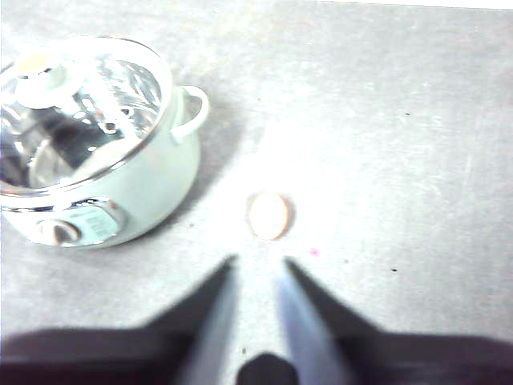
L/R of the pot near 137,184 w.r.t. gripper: Left
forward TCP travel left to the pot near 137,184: 24 cm
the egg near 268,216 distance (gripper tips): 28 cm
